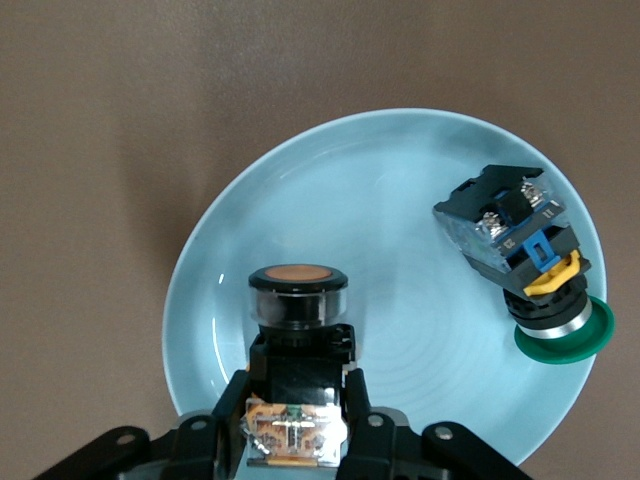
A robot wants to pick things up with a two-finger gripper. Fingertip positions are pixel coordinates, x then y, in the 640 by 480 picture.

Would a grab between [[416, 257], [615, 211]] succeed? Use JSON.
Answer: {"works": true}

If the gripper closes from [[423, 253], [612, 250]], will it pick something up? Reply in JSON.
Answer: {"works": true}

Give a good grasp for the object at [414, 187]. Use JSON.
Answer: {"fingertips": [[466, 89], [467, 295]]}

